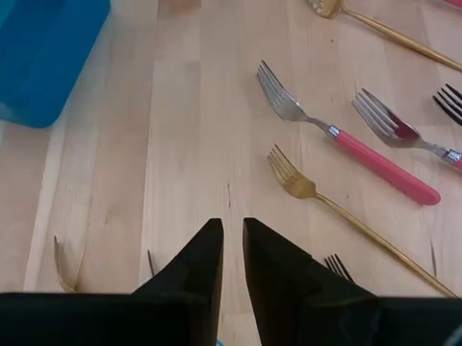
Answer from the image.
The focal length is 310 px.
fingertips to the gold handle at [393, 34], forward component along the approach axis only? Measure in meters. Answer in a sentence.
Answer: Only counting the approach direction, the gold handle at [393, 34] is forward of the fingertip plane by 0.251 m.
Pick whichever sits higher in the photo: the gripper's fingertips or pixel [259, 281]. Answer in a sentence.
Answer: The gripper's fingertips are higher in the photo.
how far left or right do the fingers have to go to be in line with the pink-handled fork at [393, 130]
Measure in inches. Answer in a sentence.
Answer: The horizontal offset in the image from the tool tip to the pink-handled fork at [393, 130] is 6.2 in right.
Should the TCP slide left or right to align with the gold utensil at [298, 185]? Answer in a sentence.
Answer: To bring the tool in line with the gold utensil at [298, 185], nudge it right.
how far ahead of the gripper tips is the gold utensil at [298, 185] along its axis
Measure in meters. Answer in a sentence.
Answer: Counting only the direction the gripper points, the gold utensil at [298, 185] is ahead of the jaw tips by 0.146 m.
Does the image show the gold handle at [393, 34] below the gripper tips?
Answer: No.
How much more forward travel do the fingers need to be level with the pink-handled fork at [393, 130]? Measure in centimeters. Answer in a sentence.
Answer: Measured along the approach axis, the fingertips are short of the pink-handled fork at [393, 130] by 17.2 cm.
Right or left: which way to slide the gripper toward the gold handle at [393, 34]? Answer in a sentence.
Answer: From the hand's current position, the gold handle at [393, 34] is to the right.
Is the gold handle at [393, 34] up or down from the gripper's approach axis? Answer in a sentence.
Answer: To aim directly at the gold handle at [393, 34], the end effector must shift, in its own frame, up.
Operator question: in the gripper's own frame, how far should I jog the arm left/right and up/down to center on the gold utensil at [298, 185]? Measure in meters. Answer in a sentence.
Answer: To line the gripper up with the gold utensil at [298, 185] in its own frame, it should move 0.070 m right and 0.041 m down.
